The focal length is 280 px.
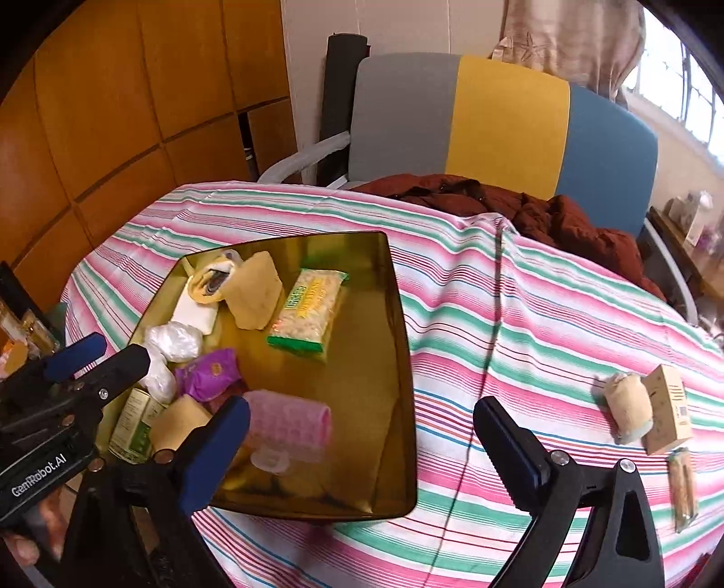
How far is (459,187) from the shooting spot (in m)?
0.592

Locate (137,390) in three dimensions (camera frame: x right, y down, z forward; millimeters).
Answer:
(-215, 71, 197)

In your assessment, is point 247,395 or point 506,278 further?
point 506,278

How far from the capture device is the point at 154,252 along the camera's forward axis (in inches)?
16.92

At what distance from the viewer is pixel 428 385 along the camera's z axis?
0.762 feet

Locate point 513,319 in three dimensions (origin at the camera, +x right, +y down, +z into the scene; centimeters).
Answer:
(16.7, 0.3, 27.3)

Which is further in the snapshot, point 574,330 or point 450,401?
point 574,330

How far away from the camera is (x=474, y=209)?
0.576 metres

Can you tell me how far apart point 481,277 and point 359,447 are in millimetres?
242

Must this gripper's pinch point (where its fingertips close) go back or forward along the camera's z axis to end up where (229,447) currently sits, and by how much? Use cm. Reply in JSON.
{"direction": "back", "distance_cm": 4.3}

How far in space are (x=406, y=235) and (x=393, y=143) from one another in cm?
67.5

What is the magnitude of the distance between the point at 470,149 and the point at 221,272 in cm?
84.1

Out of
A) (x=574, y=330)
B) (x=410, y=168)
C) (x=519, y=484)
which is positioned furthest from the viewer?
(x=410, y=168)

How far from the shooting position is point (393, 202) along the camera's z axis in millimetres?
459

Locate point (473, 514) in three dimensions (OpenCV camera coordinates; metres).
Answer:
(0.084, 0.148, 0.157)

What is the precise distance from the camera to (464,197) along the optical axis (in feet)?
1.953

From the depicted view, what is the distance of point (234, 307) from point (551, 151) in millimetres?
938

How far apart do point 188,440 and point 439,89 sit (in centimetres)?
102.9

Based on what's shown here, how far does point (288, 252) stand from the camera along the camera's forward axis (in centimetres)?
32.1

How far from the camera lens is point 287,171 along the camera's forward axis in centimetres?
70.0

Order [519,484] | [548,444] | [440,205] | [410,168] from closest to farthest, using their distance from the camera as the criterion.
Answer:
1. [519,484]
2. [548,444]
3. [440,205]
4. [410,168]

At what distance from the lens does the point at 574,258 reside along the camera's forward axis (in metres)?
0.356

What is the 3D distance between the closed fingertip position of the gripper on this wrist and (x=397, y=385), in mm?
115

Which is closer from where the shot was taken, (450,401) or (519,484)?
(519,484)

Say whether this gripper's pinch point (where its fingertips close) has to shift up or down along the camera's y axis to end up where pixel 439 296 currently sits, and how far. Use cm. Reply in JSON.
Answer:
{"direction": "up", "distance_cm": 5.9}

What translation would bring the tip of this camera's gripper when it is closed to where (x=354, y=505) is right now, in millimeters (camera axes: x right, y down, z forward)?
(-6, 104, 44)

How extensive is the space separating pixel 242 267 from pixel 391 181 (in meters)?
0.553
